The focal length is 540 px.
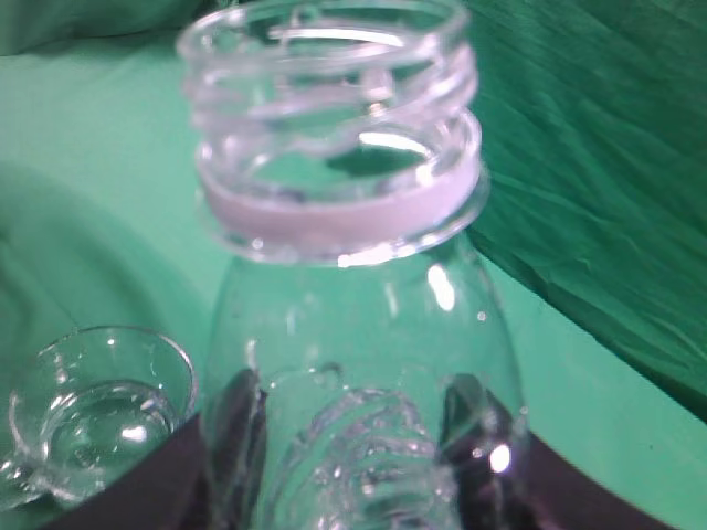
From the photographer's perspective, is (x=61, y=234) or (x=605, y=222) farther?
(x=605, y=222)

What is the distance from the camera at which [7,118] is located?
53.8 centimetres

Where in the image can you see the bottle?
(354, 332)

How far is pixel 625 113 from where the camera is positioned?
453mm

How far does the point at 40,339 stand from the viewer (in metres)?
0.377

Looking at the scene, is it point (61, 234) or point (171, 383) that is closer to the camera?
point (171, 383)

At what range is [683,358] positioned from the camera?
1.604ft

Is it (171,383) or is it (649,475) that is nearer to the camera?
(171,383)

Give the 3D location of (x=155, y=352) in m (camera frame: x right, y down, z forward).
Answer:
(-0.127, 0.068, 0.344)

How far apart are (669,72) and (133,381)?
1.472ft

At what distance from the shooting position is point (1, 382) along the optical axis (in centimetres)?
35.0

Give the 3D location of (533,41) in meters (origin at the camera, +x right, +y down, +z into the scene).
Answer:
(0.156, -0.180, 0.481)

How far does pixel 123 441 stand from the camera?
33.4 cm

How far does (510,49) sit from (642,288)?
0.248 meters

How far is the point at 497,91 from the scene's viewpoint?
0.516m

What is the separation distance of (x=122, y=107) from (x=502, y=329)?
45.8cm

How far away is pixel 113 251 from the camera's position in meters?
0.445

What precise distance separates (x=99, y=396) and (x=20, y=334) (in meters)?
0.086
